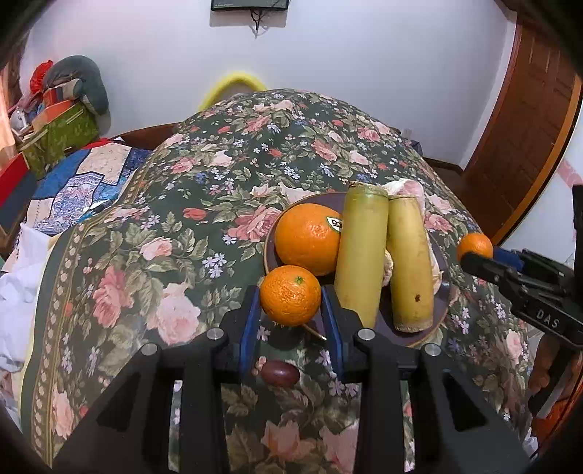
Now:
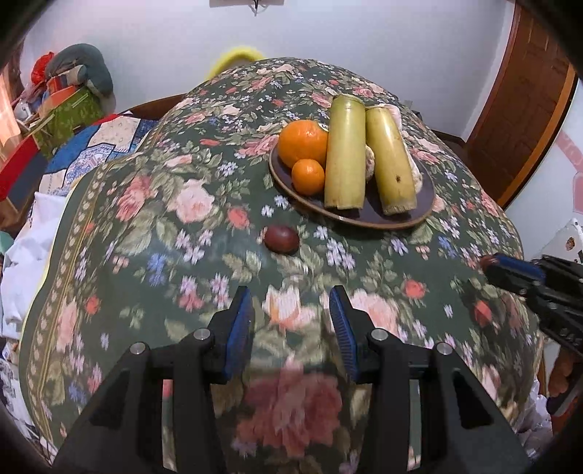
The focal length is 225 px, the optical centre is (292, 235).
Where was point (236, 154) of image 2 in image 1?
[224, 237]
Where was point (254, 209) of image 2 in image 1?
hidden
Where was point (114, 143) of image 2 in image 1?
[103, 173]
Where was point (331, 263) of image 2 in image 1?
[332, 393]
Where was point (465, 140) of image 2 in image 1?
[464, 168]
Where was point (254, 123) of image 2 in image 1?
[248, 182]
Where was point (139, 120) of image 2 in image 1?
[129, 149]
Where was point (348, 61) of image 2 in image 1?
[348, 89]
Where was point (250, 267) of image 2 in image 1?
[246, 401]
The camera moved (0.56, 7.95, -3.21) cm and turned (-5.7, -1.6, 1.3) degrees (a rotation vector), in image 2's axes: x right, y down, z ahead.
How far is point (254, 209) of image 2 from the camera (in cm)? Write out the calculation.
Same point in image 1: hidden, so can't triangulate
Depth by eye ~ 19.4 cm
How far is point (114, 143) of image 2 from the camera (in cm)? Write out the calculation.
Same point in image 1: (103, 173)
Lens distortion: too large to triangulate
Depth by eye ~ 55.6 cm
